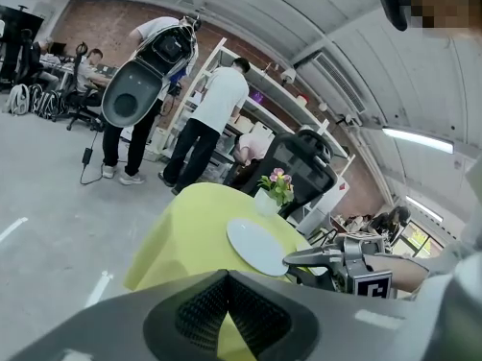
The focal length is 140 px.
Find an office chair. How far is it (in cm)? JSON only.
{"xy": [306, 166], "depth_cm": 75.7}
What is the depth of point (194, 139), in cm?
140.5
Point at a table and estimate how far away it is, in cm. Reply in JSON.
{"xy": [181, 238], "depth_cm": 20.2}
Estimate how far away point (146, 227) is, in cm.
98.2
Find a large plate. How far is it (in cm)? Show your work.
Position in the image: (255, 246)
Edges: (231, 221), (284, 273)
Apparent size = √((284 - 231)² + (273 - 221)²) = 74 px
Physical size ≈ 14.5 cm
Distance = focal length · physical size / apparent size = 140 · 14.5 / 74 = 27.4 cm
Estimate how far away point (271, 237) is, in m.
0.34
